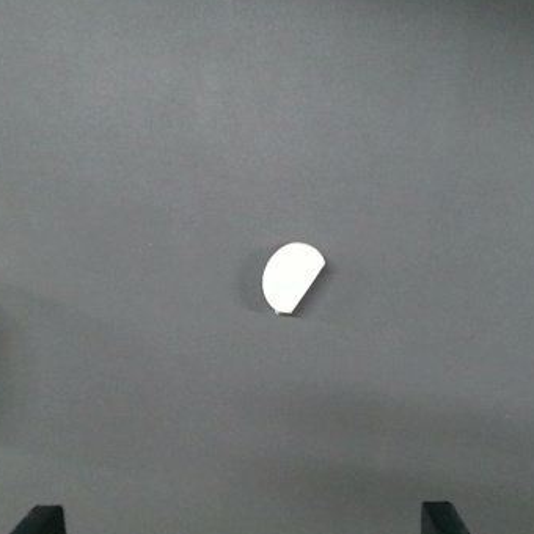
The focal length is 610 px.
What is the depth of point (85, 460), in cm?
59.4
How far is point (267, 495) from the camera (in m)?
0.594
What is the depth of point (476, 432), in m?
0.578
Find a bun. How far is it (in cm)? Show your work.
Position in the image: (289, 277)
Edge pixels: (269, 305), (309, 245)
Apparent size = √((309 − 269)² + (305 − 245)²) = 72 px
True size ≈ 6.5 cm
Depth = focal length × true size ÷ apparent size = 610 × 6.5 ÷ 72 = 55.1 cm
